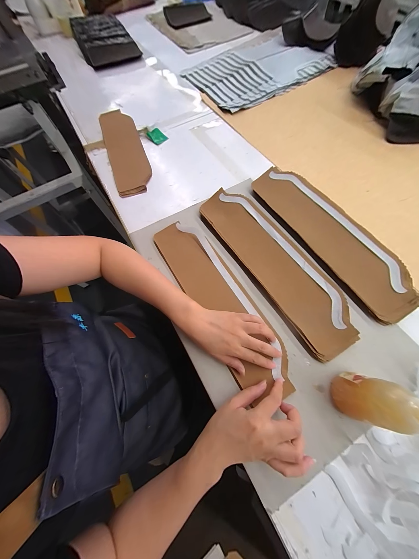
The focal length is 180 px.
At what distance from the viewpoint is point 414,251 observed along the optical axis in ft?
1.292

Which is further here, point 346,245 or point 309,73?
point 309,73

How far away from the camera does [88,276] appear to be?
1.053 feet

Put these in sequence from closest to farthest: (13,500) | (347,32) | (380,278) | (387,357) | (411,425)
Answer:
1. (13,500)
2. (411,425)
3. (387,357)
4. (380,278)
5. (347,32)

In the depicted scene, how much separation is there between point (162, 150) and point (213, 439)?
0.731 metres

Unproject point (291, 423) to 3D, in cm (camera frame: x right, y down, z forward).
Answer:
(11.2, 19.8, 24.8)

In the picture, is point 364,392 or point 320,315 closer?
point 364,392

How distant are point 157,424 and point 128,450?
6.1 centimetres

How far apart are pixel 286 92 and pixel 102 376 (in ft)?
3.336

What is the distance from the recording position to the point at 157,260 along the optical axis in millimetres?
416

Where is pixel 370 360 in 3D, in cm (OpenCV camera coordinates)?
(28.1, 14.2, 31.6)

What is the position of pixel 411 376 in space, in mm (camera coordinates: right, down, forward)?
(338, 161, 301)

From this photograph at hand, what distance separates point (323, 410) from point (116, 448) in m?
0.318

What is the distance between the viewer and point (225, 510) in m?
0.384

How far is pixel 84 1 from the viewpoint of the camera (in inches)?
35.54

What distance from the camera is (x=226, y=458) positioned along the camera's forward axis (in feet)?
0.819

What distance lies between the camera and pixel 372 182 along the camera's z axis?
479 mm

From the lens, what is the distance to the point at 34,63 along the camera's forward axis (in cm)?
54.4

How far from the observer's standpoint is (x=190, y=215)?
18.33 inches

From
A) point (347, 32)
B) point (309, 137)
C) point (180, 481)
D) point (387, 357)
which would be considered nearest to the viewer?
point (180, 481)

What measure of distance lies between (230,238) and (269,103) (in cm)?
60.3

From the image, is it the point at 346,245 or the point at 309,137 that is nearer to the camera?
the point at 346,245

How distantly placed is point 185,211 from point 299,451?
1.629 feet
